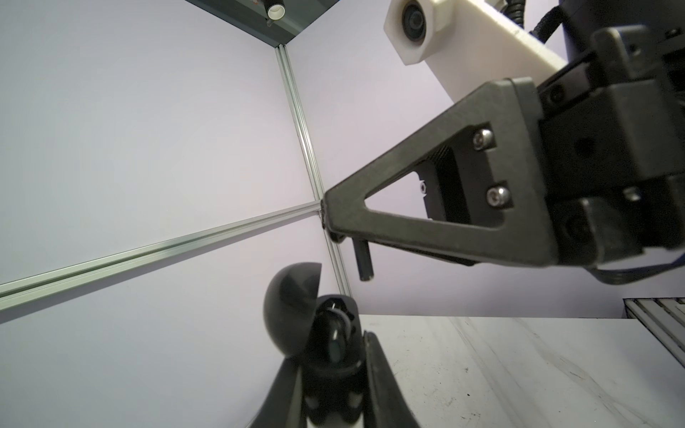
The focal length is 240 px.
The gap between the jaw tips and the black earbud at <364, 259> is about 3.4 cm.
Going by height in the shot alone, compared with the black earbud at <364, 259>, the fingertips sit lower.
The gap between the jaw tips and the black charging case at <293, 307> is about 2.8 cm.
